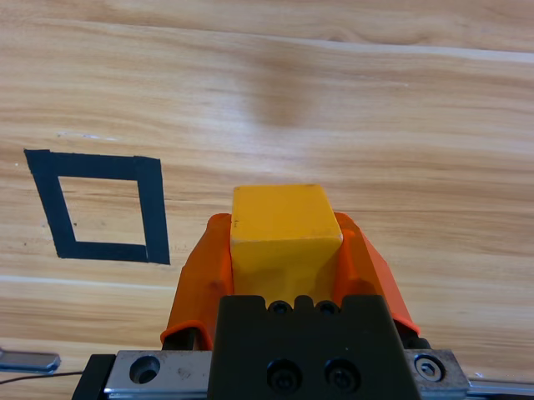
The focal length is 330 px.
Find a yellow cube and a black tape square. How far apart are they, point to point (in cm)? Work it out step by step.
Yellow cube: at (286, 237), depth ~ 11.5 cm
Black tape square: at (47, 166), depth ~ 24.8 cm
Difference across the image ~ 18.0 cm
Depth difference = 24.8 - 11.5 = 13.3 cm
Total distance = sqrt(difference across the image**2 + depth difference**2) = sqrt(18.0**2 + 13.3**2) = 22.4 cm
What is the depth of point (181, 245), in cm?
28.3
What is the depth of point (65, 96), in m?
0.221
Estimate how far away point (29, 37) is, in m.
0.204
